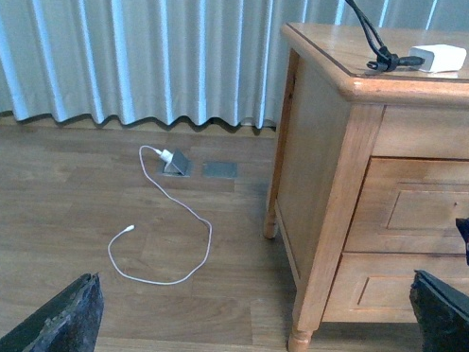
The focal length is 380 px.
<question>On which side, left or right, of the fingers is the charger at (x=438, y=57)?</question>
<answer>Right.</answer>
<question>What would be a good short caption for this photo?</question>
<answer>A loose white cable trails across the floor beside a wooden drawer unit.</answer>
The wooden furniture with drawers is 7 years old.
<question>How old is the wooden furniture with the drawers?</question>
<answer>It is 7 years old.</answer>
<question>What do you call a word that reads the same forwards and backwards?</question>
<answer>It's called a palindrome.</answer>
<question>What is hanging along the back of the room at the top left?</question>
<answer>It's a pale blue curtain.</answer>
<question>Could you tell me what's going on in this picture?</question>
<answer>A gripper's dark fingers frame a view of a room with a white cable lying on a wood-look floor, a wooden piece of furniture with drawers on the right, and pale blue curtains at the back.</answer>
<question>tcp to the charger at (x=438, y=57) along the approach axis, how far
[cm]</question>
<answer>36.2 cm.</answer>
